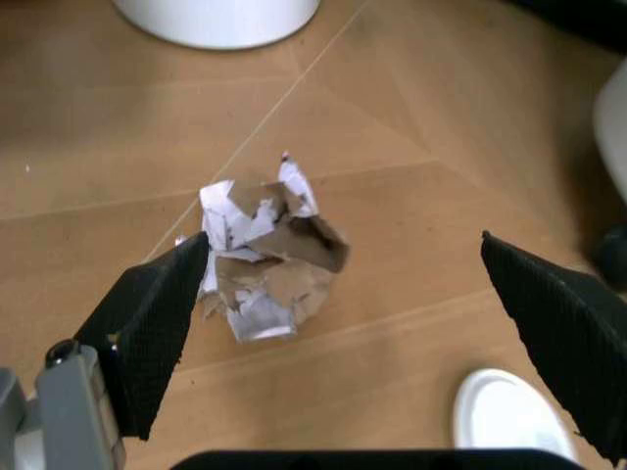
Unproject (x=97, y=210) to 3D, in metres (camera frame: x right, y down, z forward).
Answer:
(-0.207, -0.020, 0.304)

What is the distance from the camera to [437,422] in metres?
0.255

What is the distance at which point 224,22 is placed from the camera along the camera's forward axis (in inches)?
16.07

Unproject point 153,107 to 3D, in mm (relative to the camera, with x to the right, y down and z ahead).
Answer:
(-186, -116, 371)

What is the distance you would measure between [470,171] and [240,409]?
0.330 metres

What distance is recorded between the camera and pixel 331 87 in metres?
0.424

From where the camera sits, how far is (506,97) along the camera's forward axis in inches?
18.13

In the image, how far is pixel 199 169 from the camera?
0.339m

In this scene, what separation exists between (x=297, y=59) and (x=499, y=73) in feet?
1.033

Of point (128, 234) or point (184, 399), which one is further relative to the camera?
point (128, 234)

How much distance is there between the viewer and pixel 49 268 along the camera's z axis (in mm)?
273

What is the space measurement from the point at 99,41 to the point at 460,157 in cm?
48.3

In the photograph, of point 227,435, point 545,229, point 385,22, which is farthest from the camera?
point 385,22

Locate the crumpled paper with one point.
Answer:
(267,250)

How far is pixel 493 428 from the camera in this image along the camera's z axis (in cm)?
24.4

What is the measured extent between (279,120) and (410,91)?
0.193m

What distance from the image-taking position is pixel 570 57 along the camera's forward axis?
1.756ft

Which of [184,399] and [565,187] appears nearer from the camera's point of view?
[184,399]
